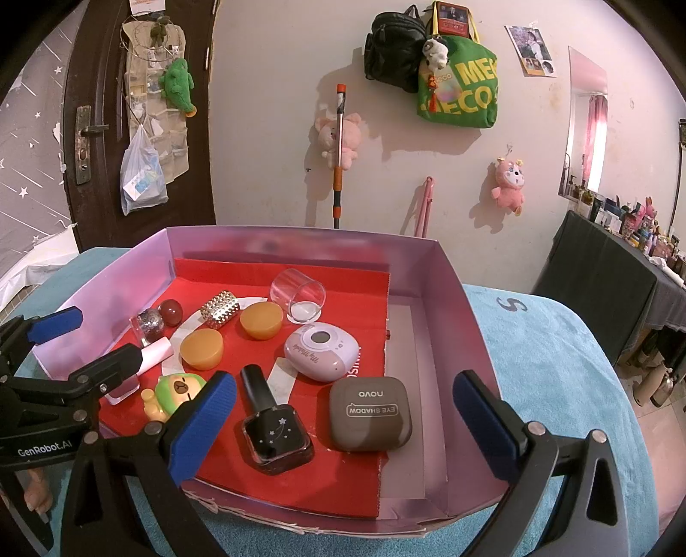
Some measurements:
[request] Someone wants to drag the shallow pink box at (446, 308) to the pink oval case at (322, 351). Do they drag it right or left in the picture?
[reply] left
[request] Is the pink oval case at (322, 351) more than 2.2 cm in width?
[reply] yes
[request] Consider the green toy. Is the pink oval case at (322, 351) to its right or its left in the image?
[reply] right
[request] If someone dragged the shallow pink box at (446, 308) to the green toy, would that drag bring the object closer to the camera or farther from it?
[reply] closer
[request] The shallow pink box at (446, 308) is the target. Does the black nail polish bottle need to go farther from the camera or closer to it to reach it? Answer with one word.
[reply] farther
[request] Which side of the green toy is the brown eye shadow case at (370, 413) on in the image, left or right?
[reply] right
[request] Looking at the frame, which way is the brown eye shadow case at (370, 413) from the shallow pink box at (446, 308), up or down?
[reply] down
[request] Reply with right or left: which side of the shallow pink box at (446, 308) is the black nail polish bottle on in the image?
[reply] left
